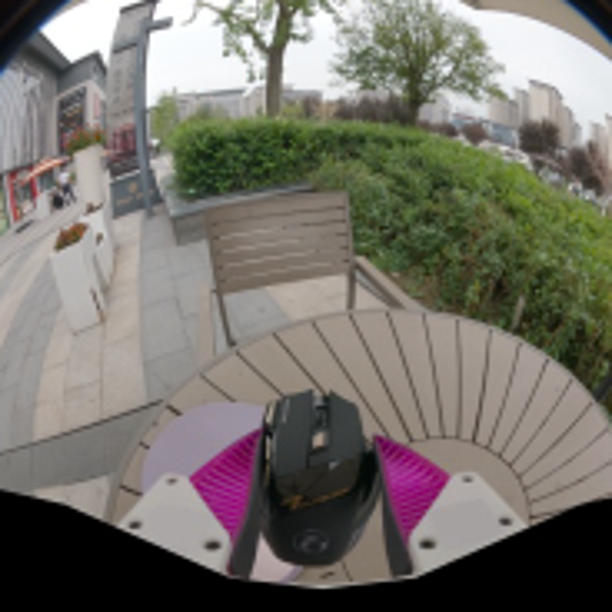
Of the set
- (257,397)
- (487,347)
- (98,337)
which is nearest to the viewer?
(257,397)

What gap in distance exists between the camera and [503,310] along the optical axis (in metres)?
1.493

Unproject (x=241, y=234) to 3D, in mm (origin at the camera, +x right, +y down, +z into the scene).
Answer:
(-210, -232, 906)

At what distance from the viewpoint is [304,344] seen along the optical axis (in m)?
0.483

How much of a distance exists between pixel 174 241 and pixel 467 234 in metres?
2.801

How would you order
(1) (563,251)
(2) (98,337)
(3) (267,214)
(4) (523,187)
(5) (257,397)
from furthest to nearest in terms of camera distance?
1. (4) (523,187)
2. (2) (98,337)
3. (1) (563,251)
4. (3) (267,214)
5. (5) (257,397)

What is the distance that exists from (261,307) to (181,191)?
2029mm

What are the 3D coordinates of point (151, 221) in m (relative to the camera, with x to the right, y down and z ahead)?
(-2.254, -1.258, 3.677)

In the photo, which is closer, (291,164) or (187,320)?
(187,320)

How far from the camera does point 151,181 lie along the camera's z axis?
388.4 cm

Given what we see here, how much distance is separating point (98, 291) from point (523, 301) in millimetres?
2913

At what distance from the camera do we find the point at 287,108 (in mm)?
4322

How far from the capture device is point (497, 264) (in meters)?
1.493

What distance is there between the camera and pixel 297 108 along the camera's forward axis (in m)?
4.396

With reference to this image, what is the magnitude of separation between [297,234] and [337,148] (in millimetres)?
2948

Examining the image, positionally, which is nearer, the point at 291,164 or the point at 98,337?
the point at 98,337

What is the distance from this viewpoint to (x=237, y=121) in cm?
273.4

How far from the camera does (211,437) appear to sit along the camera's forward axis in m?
0.330

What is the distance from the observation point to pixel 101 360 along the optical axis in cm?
147.8

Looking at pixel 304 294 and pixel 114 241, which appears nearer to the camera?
pixel 304 294

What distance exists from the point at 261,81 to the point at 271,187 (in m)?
2.607

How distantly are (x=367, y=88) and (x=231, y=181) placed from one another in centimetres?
399.4

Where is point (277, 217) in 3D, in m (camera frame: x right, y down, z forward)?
(-0.094, -0.289, 0.923)
